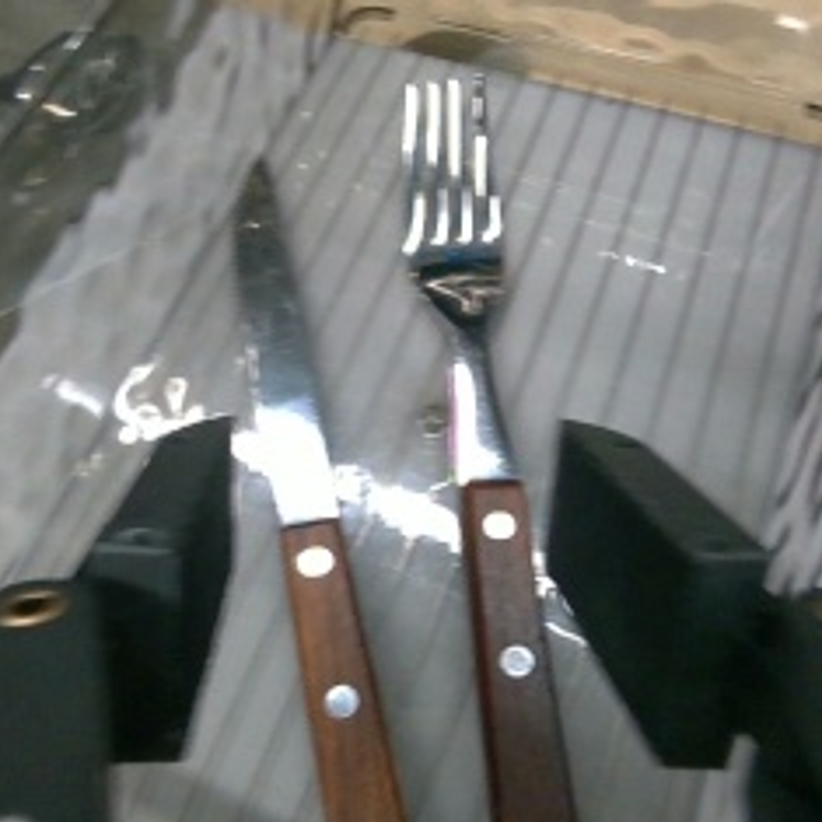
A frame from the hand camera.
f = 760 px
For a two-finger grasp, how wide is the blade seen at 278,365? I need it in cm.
1.4 cm
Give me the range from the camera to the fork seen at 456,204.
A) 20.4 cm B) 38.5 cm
A
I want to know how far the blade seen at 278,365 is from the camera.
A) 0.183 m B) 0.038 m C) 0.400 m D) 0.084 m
A
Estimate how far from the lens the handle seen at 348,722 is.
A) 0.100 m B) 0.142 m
B
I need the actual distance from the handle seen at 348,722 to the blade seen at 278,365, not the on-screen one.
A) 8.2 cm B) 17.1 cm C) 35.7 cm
A
